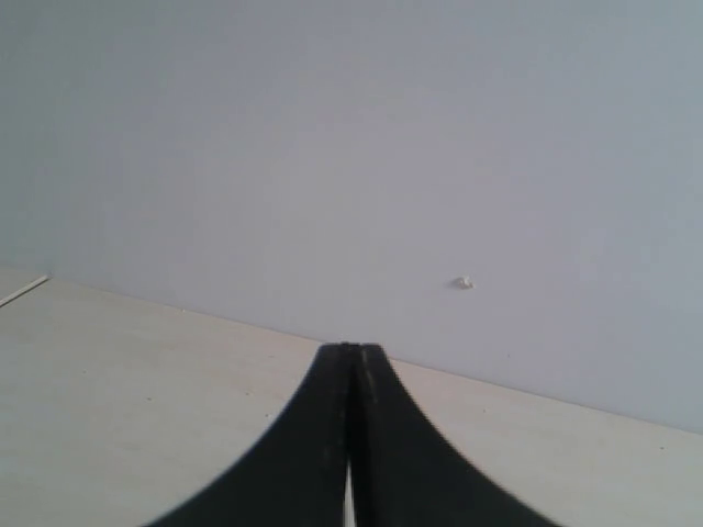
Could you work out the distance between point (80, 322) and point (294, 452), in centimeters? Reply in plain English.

63.2 cm

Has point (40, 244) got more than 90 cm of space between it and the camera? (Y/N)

N

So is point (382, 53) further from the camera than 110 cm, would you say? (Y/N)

N

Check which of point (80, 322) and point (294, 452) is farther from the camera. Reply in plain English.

Point (80, 322) is further away.

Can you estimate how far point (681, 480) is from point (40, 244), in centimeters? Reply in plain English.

About 79.6 cm, straight-line.

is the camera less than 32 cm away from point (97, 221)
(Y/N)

N

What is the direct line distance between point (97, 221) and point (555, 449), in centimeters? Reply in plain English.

Approximately 59.5 cm.

